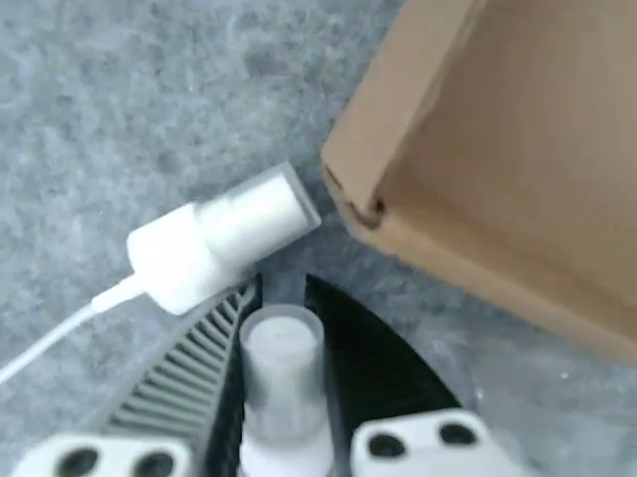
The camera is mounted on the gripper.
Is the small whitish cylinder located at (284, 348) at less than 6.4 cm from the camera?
no
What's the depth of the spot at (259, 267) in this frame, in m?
I'd say 0.122 m.
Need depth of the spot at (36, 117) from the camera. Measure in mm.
I'd say 107 mm.
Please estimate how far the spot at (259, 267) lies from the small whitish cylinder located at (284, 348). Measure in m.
Around 0.030 m, point to point.
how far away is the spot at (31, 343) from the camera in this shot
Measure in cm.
13.1 cm.
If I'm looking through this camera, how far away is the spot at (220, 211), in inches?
About 4.0 in from the camera.
